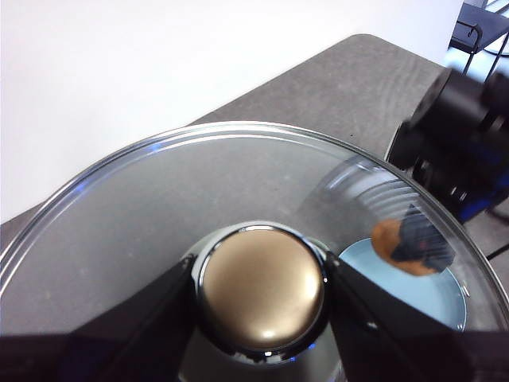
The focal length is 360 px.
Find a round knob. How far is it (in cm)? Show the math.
Location: (262, 286)
Edge pixels: (251, 229), (275, 349)
Apparent span = √((275 - 251)² + (349 - 229)²) = 122 px
Actual span ≈ 3.4 cm
Distance = focal length × actual span / apparent span = 360 × 3.4 / 122 = 10.0 cm
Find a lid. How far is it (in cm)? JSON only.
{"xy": [331, 178], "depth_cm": 24.9}
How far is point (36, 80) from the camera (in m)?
0.595
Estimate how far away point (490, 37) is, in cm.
178.0
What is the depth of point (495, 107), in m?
0.257
